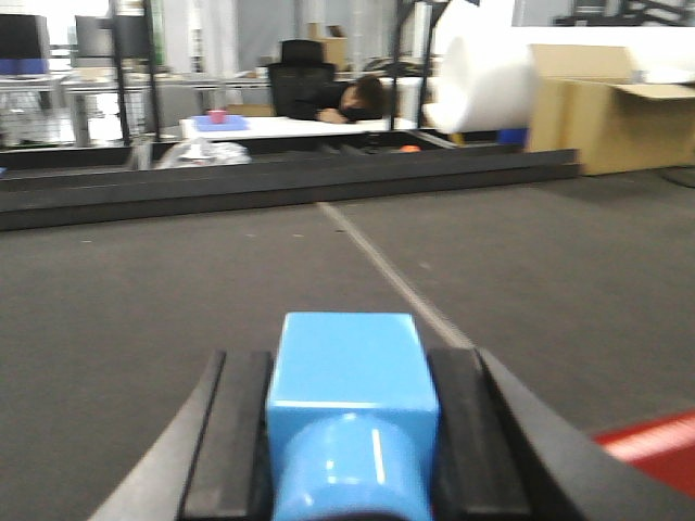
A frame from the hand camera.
Query: Please identify which of the point at (457, 181) and the blue block at pixel (348, 369) is nearest the camera.
A. the blue block at pixel (348, 369) B. the point at (457, 181)
Result: A. the blue block at pixel (348, 369)
Query: Measure the straight-line distance from the blue block at pixel (348, 369) to the point at (498, 296).
A. 242 mm B. 423 mm C. 739 mm
Result: C. 739 mm
Query: depth from camera for the point at (49, 161)
A. 3065 mm B. 1563 mm
Result: B. 1563 mm
Query: am i right that the point at (462, 179) is further from camera than the point at (660, 278)
A. No B. Yes
Result: B. Yes
Query: Nearer to camera: the point at (205, 498), or the point at (506, 54)?
A. the point at (506, 54) B. the point at (205, 498)
Result: B. the point at (205, 498)
Query: Is the point at (498, 296) out past 400 mm from the camera?
A. Yes B. No
Result: A. Yes
Query: Could you tell me how far apart the point at (506, 54) and the point at (49, 161) really are?
A. 1419 mm B. 2054 mm
Result: A. 1419 mm
